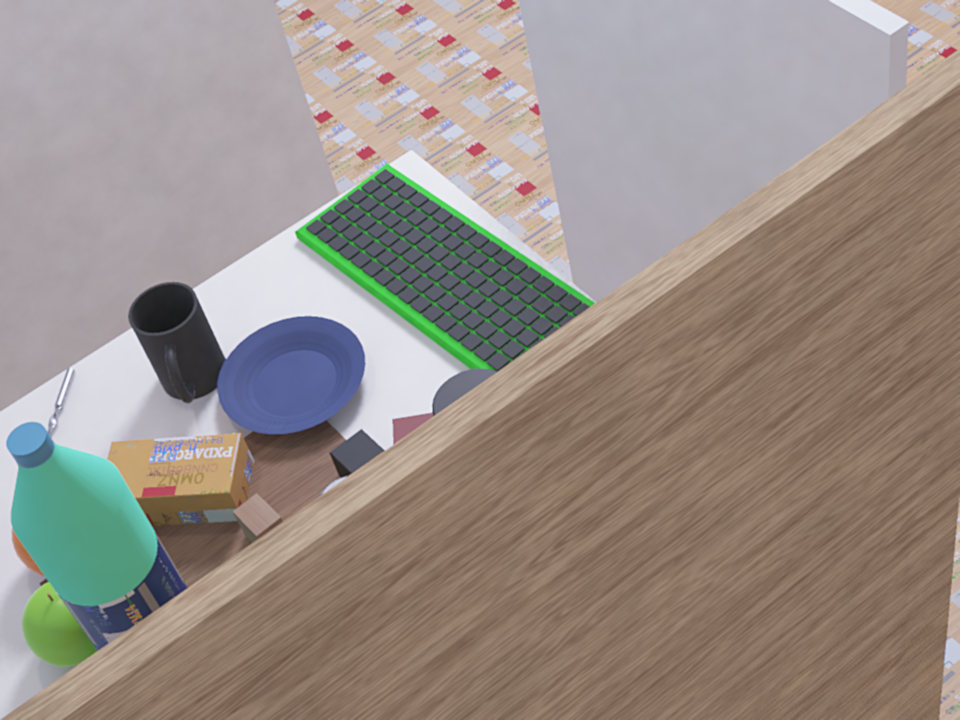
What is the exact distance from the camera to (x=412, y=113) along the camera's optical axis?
3.168 meters

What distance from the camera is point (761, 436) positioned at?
95.5 cm

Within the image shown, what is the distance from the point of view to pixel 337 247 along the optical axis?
1630 millimetres

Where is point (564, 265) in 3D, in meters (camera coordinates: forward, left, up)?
(2.828, -0.150, 0.168)

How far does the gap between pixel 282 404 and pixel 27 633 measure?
325mm

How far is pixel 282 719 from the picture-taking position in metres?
0.814

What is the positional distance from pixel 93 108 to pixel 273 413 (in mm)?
499

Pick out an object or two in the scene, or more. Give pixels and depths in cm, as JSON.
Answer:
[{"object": "mug", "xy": [181, 348], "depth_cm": 149.9}]

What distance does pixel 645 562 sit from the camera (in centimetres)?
95.5

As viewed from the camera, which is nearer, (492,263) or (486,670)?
(486,670)

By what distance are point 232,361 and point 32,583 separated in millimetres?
282

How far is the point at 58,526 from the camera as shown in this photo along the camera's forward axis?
1.156 m

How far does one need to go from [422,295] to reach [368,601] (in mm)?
791

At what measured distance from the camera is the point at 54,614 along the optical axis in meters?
1.330

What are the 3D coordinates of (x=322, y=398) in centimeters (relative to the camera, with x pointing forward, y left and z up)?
(151.8, 15.0, -3.7)

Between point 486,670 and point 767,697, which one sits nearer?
point 486,670

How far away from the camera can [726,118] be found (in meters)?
1.500
